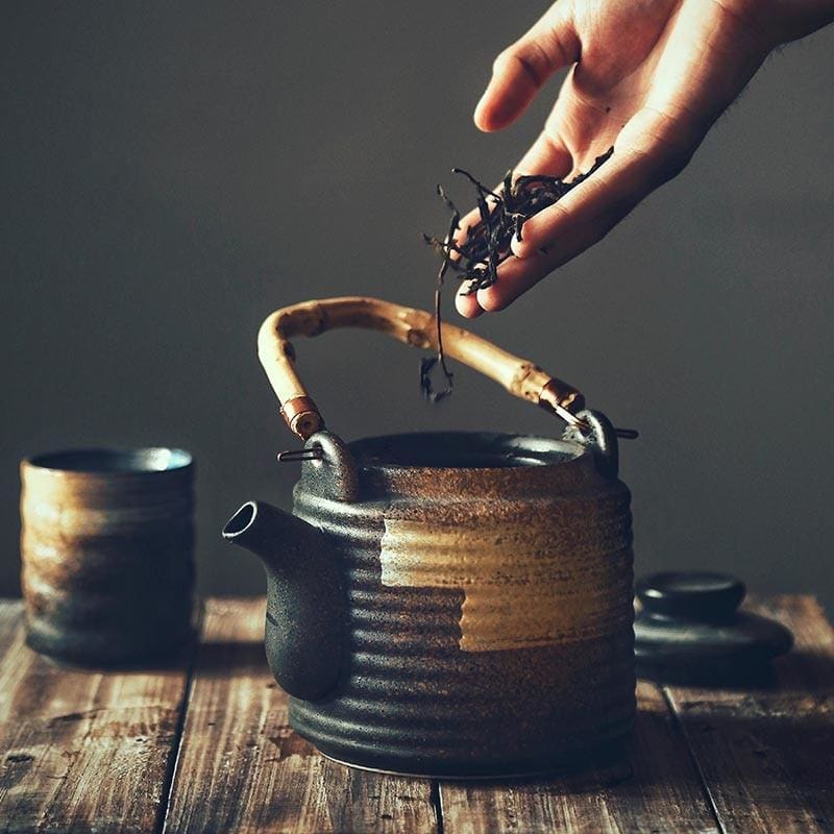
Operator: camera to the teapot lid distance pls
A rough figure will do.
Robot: 37 inches
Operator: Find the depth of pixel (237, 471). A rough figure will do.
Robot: 48 inches
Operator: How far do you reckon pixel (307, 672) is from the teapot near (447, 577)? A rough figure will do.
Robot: 3 inches
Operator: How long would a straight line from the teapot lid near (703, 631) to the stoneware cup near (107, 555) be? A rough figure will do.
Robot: 10 inches
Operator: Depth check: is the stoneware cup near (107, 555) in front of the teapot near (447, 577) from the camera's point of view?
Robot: nope
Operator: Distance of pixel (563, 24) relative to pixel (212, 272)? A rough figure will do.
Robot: 13 inches
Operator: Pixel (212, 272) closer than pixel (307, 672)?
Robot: nope
